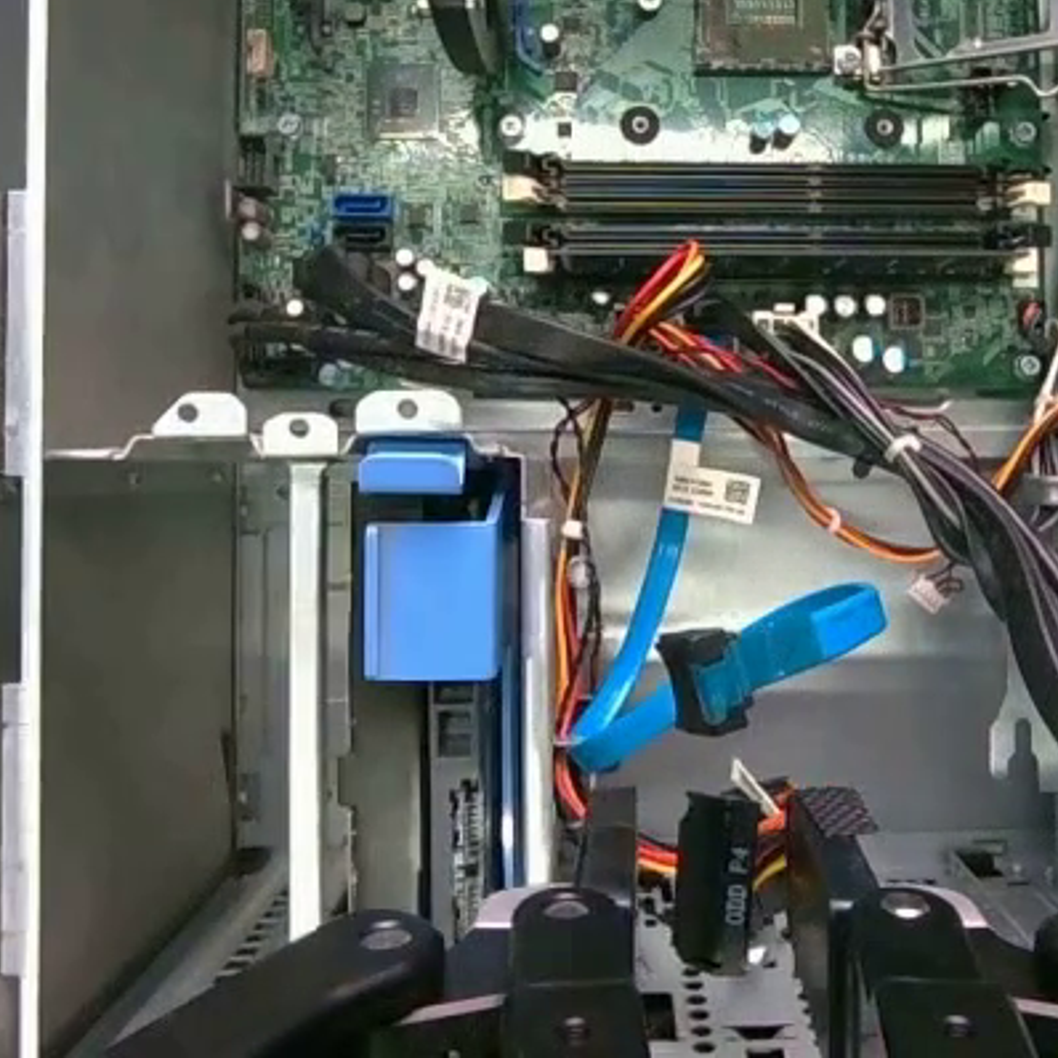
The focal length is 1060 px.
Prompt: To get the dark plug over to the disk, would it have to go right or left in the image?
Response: left

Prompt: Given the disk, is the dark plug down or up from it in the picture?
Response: down

